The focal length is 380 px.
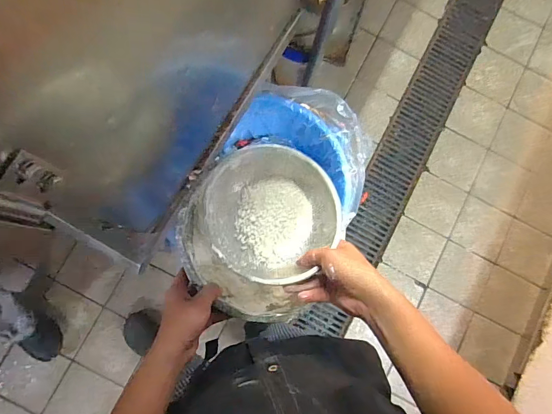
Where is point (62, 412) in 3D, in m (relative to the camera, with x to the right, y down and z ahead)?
(-0.757, 0.731, 1.316)

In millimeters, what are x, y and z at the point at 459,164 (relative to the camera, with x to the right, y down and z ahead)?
(742, -171, 1533)

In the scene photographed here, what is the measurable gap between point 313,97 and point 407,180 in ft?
2.437

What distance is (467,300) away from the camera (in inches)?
59.09

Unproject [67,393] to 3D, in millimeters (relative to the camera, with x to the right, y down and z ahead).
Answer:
(-744, 666, 1327)

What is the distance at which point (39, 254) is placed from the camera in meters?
1.314

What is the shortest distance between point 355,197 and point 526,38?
1.347 meters

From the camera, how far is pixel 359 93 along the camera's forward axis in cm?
158.3

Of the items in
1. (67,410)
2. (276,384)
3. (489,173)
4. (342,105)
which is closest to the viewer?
(276,384)

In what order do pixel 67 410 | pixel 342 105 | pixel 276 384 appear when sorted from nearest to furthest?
pixel 276 384 < pixel 342 105 < pixel 67 410

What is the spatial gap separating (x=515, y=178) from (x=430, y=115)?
43.1 centimetres

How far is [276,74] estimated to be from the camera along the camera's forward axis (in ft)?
4.208

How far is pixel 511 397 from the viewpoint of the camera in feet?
4.705

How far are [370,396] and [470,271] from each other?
1348 mm

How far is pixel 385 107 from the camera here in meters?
1.580

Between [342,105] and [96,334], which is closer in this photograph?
[342,105]

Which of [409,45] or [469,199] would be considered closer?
[469,199]

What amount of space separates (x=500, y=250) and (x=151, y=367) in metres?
1.523

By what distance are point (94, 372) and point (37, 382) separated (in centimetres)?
19.1

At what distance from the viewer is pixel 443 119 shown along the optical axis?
1554 mm

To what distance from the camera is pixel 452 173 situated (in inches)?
60.53

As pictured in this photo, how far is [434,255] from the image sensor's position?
1.498 metres

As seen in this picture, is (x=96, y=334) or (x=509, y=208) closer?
(x=96, y=334)
